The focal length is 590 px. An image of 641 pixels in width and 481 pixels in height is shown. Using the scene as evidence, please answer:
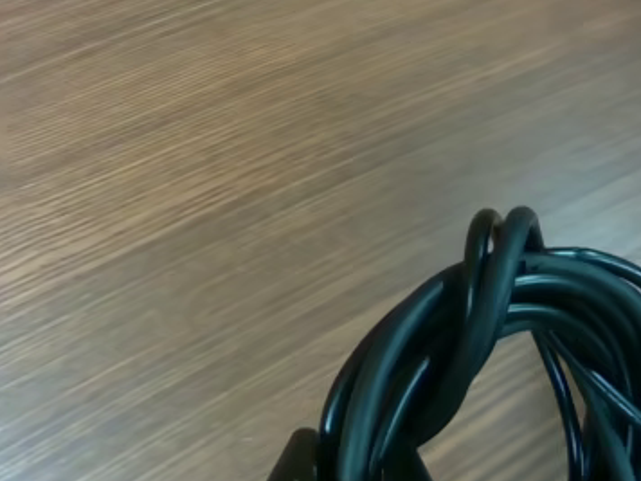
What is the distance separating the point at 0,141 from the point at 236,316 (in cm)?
13.9

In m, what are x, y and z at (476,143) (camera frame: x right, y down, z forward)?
(0.087, -0.054, 0.321)

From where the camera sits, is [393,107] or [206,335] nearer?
[206,335]

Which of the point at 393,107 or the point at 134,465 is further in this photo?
the point at 393,107

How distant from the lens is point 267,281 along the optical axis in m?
0.280

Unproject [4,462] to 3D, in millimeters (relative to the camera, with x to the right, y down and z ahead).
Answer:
(-128, 90, 242)

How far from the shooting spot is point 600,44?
0.357 m

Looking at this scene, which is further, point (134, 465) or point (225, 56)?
point (225, 56)

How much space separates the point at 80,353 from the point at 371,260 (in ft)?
0.458

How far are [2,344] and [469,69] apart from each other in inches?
10.89

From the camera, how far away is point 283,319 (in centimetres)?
27.5

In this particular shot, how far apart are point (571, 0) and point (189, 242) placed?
28.2 centimetres

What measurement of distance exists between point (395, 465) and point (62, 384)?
0.705 feet

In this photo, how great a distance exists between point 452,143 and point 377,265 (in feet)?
0.277

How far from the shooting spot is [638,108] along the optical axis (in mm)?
345

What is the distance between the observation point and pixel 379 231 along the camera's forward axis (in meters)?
0.296

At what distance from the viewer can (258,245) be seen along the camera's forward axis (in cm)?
28.5

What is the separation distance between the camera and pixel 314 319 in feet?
0.909

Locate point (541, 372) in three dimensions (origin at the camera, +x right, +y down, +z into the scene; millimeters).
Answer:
(110, 66, 284)

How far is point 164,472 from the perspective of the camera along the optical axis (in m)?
0.248

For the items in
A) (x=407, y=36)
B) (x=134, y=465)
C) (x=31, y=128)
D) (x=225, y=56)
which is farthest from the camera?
(x=407, y=36)

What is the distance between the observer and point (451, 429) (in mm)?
269

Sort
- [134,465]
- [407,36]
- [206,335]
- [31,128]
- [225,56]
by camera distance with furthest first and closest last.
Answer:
[407,36], [225,56], [31,128], [206,335], [134,465]
